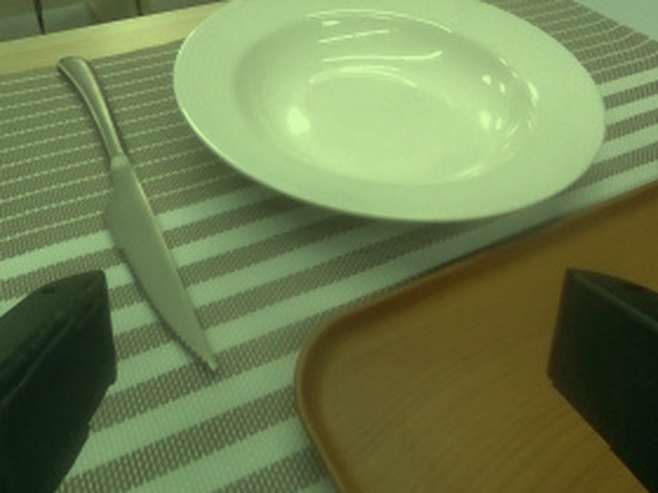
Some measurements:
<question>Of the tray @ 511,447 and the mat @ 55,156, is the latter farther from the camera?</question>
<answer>Yes.</answer>
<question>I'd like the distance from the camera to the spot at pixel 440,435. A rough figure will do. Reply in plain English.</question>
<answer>It's 0.17 meters away.</answer>
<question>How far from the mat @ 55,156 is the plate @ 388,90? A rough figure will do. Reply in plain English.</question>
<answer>~0.19 meters</answer>
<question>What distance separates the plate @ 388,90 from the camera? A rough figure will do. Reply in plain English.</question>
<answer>I'd say 0.30 meters.</answer>
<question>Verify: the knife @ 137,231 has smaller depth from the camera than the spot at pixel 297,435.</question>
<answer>No.</answer>
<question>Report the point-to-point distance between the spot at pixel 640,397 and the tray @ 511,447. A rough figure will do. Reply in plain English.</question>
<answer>Around 0.11 meters.</answer>
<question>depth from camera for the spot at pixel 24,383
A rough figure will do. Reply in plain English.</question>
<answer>It's about 0.06 meters away.</answer>
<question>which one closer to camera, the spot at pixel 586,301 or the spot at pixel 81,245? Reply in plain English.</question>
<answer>It looks like the spot at pixel 586,301 is nearer.</answer>
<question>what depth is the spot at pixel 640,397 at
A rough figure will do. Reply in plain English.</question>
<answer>Approximately 0.08 meters.</answer>
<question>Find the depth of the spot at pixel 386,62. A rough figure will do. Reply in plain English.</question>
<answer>Approximately 0.31 meters.</answer>
